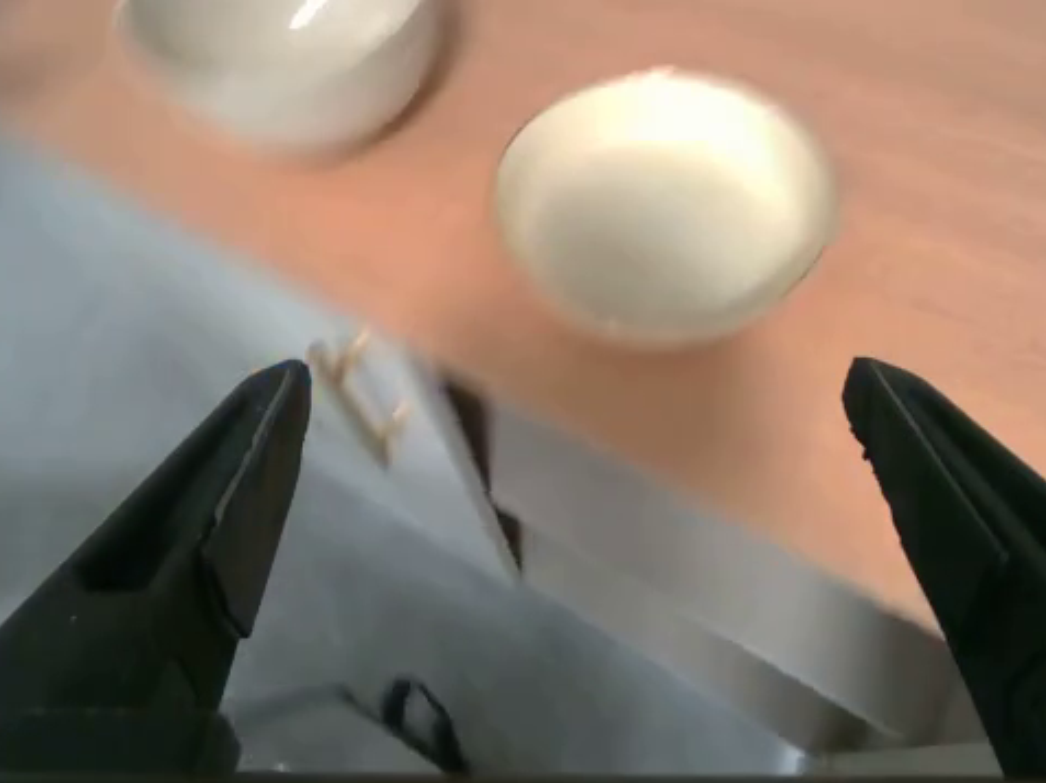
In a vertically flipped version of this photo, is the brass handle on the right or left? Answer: Left.
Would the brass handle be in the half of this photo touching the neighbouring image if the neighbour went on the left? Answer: Yes.
